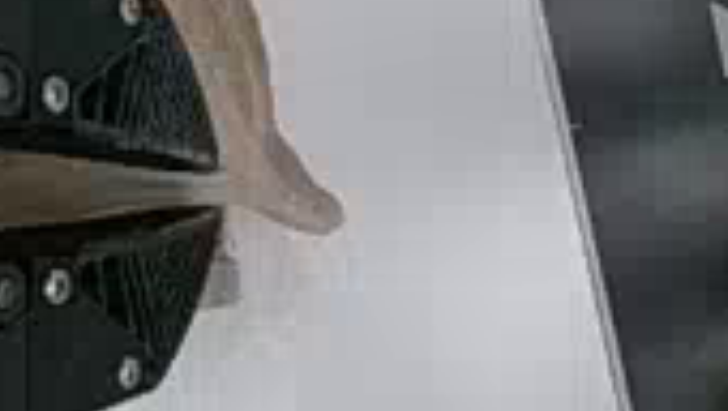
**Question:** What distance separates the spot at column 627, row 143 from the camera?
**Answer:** About 398.6 cm.

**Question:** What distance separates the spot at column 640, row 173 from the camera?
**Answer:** About 407.5 cm.

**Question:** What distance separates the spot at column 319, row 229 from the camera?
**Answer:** About 37.7 cm.

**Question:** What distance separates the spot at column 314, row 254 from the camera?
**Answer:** About 37.8 cm.

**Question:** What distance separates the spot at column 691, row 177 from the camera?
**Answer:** About 492.0 cm.

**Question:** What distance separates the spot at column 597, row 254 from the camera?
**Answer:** About 338.7 cm.

